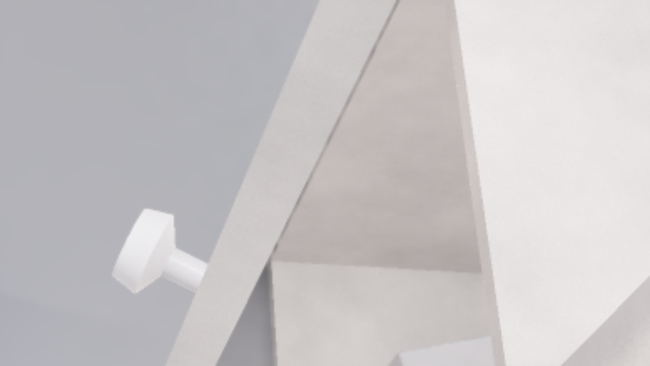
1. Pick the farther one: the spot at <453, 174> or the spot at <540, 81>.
spot at <453, 174>
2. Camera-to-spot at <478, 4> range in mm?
570
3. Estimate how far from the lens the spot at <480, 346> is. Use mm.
807
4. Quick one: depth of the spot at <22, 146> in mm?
839
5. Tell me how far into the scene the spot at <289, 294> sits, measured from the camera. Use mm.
826
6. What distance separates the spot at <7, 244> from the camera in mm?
808
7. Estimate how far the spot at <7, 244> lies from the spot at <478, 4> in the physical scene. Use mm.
341
